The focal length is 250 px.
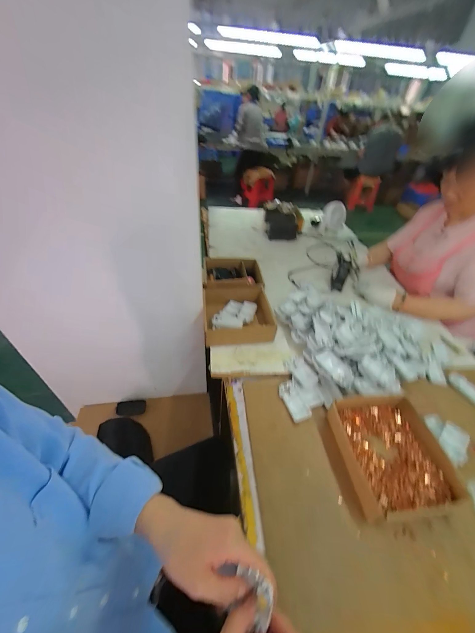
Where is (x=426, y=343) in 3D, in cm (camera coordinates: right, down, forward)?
(57.3, 8.3, 74.9)

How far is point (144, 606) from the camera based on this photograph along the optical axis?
40.7cm

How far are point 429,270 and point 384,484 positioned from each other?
2.447 ft

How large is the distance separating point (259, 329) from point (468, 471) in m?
0.529

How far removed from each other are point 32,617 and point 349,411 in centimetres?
56.2

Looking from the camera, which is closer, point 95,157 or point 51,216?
point 95,157

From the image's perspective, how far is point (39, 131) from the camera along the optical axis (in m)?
0.260

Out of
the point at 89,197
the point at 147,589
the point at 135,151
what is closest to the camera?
the point at 135,151

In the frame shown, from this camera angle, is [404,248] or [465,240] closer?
[465,240]

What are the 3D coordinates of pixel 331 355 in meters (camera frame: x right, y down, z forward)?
(0.239, 0.098, 0.625)

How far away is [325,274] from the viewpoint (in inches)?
41.42

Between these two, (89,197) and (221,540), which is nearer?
(221,540)

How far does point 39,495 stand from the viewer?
261 millimetres

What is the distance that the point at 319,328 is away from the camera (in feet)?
2.196

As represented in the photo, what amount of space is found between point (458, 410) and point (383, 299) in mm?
380

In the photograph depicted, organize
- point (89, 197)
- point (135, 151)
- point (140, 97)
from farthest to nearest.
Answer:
1. point (89, 197)
2. point (135, 151)
3. point (140, 97)

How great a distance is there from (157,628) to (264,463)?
1.037 feet

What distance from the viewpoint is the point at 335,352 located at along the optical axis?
0.624 metres

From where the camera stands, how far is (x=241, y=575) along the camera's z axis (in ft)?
0.887

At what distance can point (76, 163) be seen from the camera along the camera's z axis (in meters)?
0.297

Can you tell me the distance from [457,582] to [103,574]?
538mm

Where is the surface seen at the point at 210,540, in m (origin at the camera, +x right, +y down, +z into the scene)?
(-0.030, 0.252, 0.277)

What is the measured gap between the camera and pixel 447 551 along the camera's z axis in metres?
0.419
